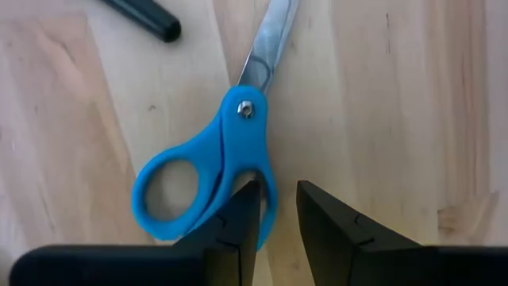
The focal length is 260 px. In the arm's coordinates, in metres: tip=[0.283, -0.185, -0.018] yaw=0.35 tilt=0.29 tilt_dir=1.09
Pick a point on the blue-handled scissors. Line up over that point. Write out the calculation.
Blue-handled scissors: at (215, 170)
Going straight down, the gripper lands at: (279, 190)
Offset right in the picture ~ -0.027 m
Offset up in the picture ~ 0.011 m
Picture right, in the arm's axes = (cos(yaw), sin(yaw)) = (cos(0.35), sin(0.35)) = (0.939, 0.343)
Picture up, in the arm's axes = (-sin(yaw), cos(yaw)) = (-0.343, 0.939)
Move = offset right * picture right + offset up * picture up = -0.027 * (0.939, 0.343) + 0.011 * (-0.343, 0.939) = (-0.029, 0.001) m
Goal = tip + move = (0.283, -0.185) + (-0.029, 0.001) = (0.254, -0.184) m
Length of the move = sqrt((-0.029)**2 + 0.001**2) = 0.029 m
Already lined up (within 0.02 m)? 0.029 >= 0.02, so no
